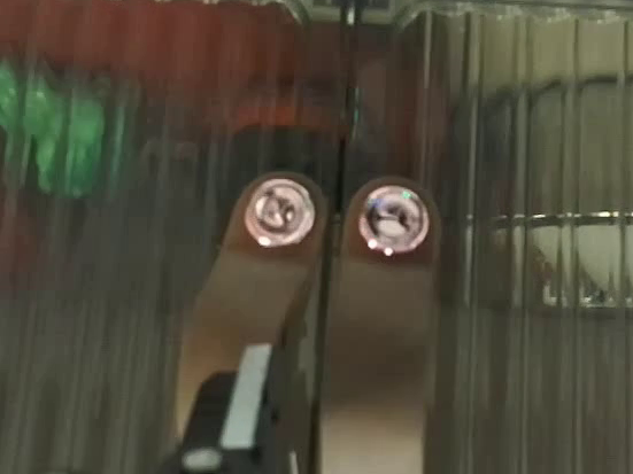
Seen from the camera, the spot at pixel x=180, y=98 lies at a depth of 338mm.
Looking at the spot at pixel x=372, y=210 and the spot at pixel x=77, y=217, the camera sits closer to the spot at pixel x=372, y=210.
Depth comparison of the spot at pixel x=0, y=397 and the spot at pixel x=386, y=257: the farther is the spot at pixel x=0, y=397.
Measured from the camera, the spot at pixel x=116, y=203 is 334mm away.
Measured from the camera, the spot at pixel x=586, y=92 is 338mm away.
